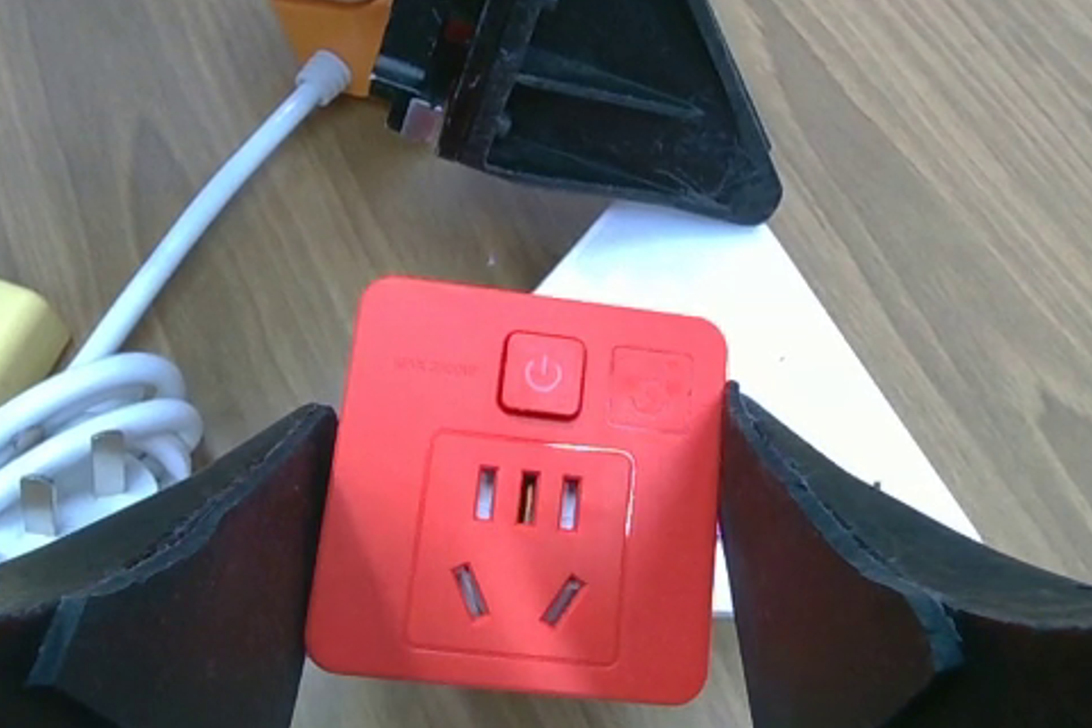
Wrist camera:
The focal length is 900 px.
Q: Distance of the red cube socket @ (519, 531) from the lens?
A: 13.3 cm.
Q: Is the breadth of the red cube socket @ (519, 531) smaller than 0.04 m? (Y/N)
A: N.
